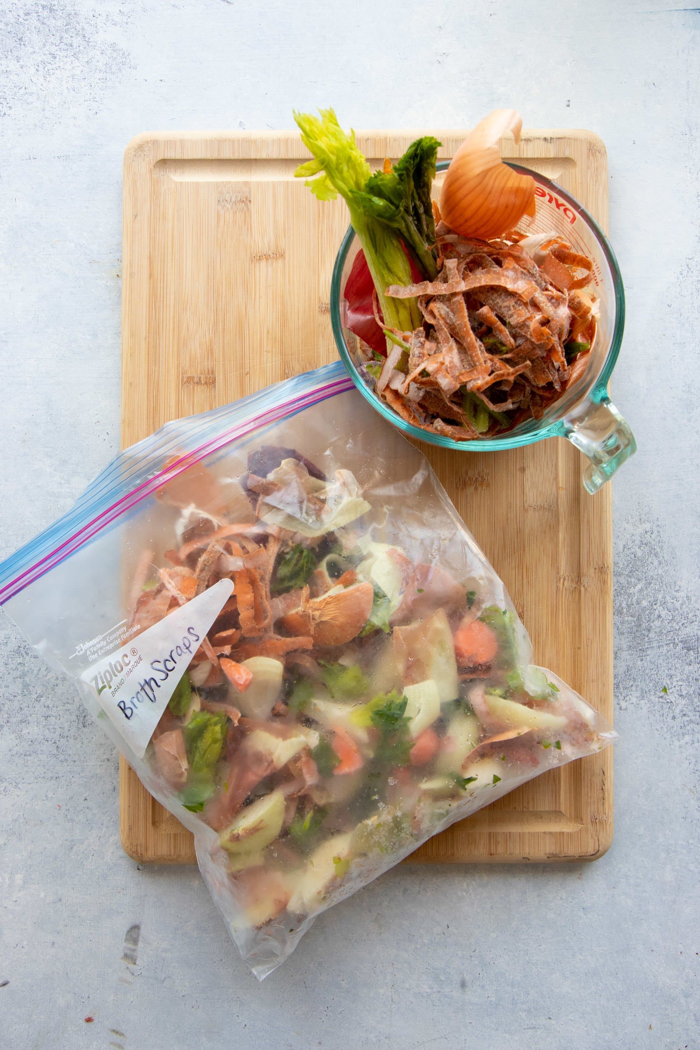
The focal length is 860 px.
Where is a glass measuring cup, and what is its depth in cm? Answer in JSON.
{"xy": [586, 394], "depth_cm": 48.8}
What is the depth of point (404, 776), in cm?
48.8
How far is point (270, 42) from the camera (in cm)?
58.5
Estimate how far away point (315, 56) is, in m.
0.584
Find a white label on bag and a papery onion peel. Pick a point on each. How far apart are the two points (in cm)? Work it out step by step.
White label on bag: at (152, 666), depth ≈ 48.0 cm
Papery onion peel: at (486, 182), depth ≈ 44.6 cm
Difference across the image ≈ 31.4 cm
Depth difference = 48.0 - 44.6 = 3.4 cm
Total distance = sqrt(difference across the image^2 + depth difference^2) = sqrt(31.4^2 + 3.4^2) = 31.6 cm
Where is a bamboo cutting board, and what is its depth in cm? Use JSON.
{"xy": [272, 330], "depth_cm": 55.9}
